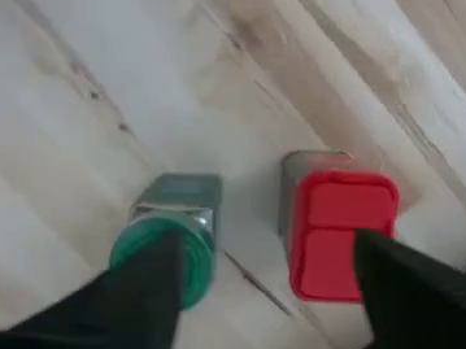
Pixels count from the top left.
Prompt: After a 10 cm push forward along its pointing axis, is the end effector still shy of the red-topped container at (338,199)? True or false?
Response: false

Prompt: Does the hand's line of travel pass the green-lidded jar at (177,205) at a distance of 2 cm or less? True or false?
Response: false

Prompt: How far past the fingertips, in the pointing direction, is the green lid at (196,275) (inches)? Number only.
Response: 2.1

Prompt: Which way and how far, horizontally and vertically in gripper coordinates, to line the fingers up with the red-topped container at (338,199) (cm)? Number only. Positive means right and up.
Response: [3.8, -2.4]

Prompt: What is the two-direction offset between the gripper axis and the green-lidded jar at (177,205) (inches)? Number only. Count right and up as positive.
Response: [-1.5, -1.1]

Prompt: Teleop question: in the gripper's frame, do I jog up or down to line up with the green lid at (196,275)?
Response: down

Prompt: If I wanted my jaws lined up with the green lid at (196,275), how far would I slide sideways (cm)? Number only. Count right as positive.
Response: -2.6

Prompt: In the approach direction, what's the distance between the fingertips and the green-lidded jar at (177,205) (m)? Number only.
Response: 0.086

